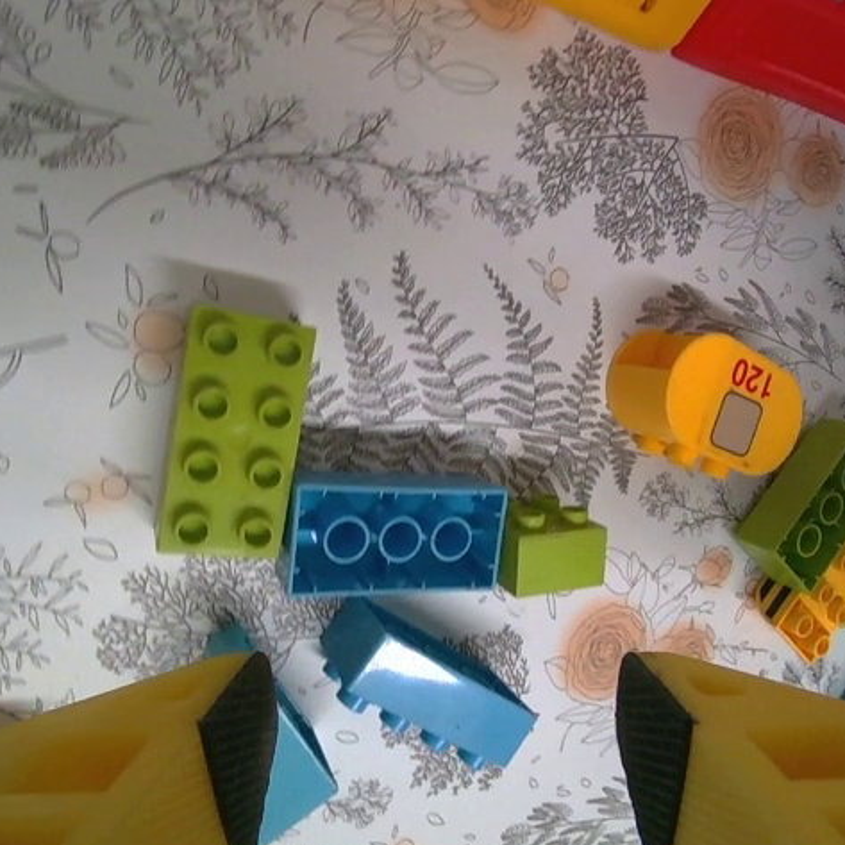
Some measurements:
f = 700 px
1. If the camera wanted to lean toward the green brick at (x=835, y=474), which way would it lean, left or right?
Right.
2. Measuring horizontal pixel position from the image's left edge, is the light green lego at (x=233, y=454) nearer to that edge than the green brick at (x=835, y=474)?
Yes.
3. If the light green lego at (x=233, y=454) were picked up and set down right beside the green brick at (x=835, y=474), would it have moved mostly toward the camera or away from the camera?
Away from the camera.
